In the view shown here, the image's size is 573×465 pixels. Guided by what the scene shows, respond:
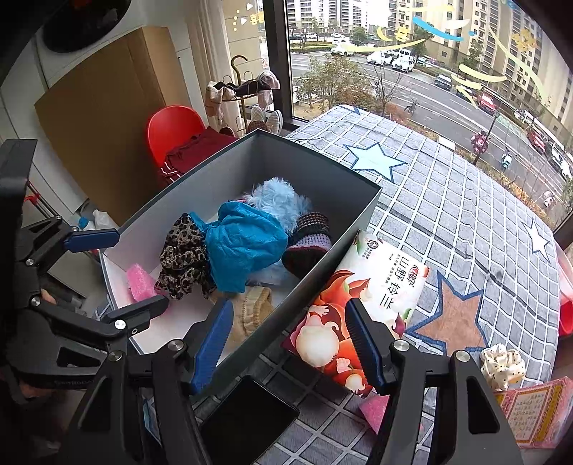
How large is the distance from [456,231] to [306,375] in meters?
0.33

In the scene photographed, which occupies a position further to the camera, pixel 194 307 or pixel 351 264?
pixel 194 307

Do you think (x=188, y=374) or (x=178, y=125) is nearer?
(x=188, y=374)

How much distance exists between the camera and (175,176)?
2.654 feet

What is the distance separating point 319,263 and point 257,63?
1320 mm

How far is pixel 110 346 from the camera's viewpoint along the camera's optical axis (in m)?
0.08

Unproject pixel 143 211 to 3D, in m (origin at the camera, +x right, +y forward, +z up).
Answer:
(-0.180, 0.233, 0.042)

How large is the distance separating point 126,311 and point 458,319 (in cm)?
36.1

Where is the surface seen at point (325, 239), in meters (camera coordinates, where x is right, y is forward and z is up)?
(0.043, 0.256, 0.007)

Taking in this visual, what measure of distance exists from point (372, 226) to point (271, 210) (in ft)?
0.52

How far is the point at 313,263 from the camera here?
0.799ft

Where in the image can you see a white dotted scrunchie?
(501,364)

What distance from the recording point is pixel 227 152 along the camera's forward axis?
28.5 centimetres

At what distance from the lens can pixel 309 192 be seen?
1.006ft

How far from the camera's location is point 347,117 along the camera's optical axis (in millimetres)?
495

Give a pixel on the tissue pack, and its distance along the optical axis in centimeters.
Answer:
(380, 279), 20.2 centimeters

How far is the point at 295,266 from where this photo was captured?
0.25 metres

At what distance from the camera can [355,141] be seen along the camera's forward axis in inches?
17.20

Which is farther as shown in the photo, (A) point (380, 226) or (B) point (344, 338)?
(A) point (380, 226)
